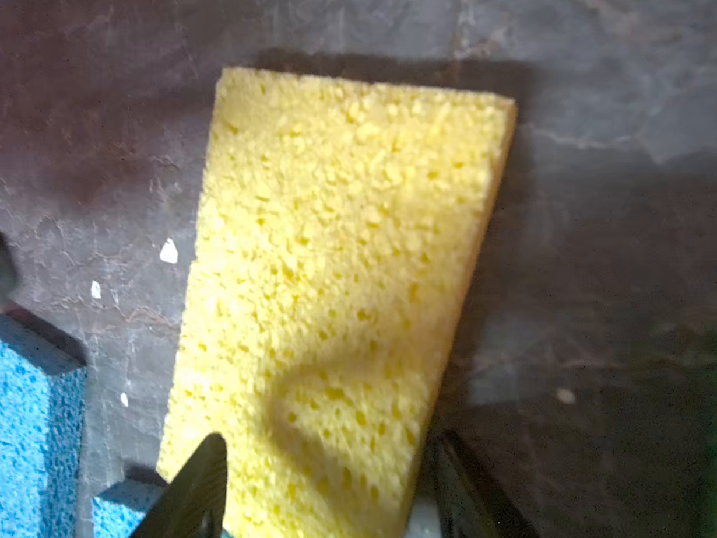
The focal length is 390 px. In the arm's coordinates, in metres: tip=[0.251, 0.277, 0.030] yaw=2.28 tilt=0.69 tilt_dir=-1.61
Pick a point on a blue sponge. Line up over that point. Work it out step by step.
Blue sponge: pixel (23, 382)
Spot straight below the gripper: (323, 453)
Gap right in the image ≈ -0.149 m
Gap up in the image ≈ -0.011 m (measured parallel to the ground, though from here the point appears above the landing spot)
Image right, in the arm's axes = (cos(yaw), sin(yaw)) = (cos(2.28), sin(2.28)) = (-0.651, 0.759)
Image up, in the arm's axes = (-sin(yaw), cos(yaw)) = (-0.759, -0.651)
Move = gap right * image right + gap up * image up = -0.149 * (-0.651, 0.759) + (-0.011) * (-0.759, -0.651) = (0.105, -0.106) m
Target = tip + move = (0.251, 0.277) + (0.105, -0.106) = (0.356, 0.171) m
Distance to move = sqrt(0.105^2 + (-0.106)^2) = 0.149 m
Lined up already (within 0.02 m)? 0.149 >= 0.02, so no
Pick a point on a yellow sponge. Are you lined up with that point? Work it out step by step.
Yellow sponge: pixel (353, 173)
Spot straight below the gripper: (323, 453)
Gap right in the image ≈ 0.009 m
Gap up in the image ≈ 0.062 m
Image right, in the arm's axes = (cos(yaw), sin(yaw)) = (cos(2.28), sin(2.28)) = (-0.651, 0.759)
Image up, in the arm's axes = (-sin(yaw), cos(yaw)) = (-0.759, -0.651)
Move = gap right * image right + gap up * image up = 0.009 * (-0.651, 0.759) + 0.062 * (-0.759, -0.651) = (-0.053, -0.034) m
Target = tip + move = (0.251, 0.277) + (-0.053, -0.034) = (0.198, 0.243) m
Distance to move = sqrt((-0.053)^2 + (-0.034)^2) = 0.063 m
Lined up (within 0.02 m)? 0.063 >= 0.02, so no
